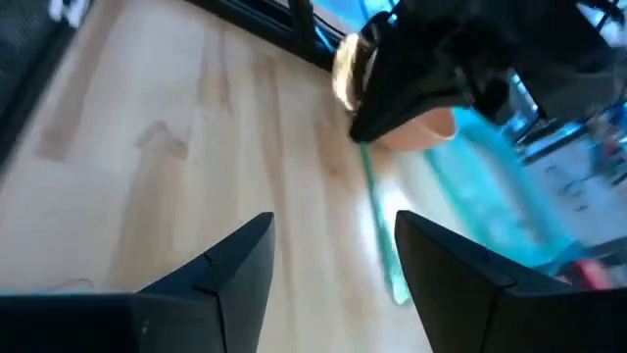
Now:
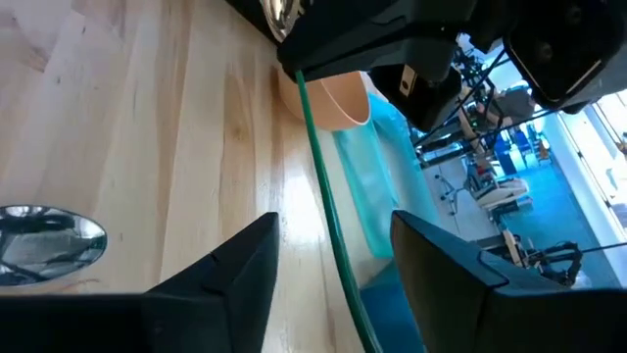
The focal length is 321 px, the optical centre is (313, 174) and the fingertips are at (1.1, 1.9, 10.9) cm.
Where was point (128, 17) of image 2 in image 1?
[232, 97]
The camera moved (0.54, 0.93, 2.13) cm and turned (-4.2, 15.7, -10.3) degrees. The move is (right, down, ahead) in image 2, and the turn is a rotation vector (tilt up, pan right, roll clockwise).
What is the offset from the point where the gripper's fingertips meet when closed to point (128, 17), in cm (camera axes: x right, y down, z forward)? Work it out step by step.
Match in image 1: (232, 97)
Lens distortion: small, but the shift is too small to rely on once the turn is undone
Depth by eye ≈ 25.8 cm
Right of the camera ≈ -15.1 cm
Down from the camera ≈ -12.8 cm
Offset = (right, down, depth) - fingertips = (-15.1, -12.8, 25.8) - (1.1, 1.9, 10.9) = (-16.2, -14.7, 14.9) cm
Between the fingers? no
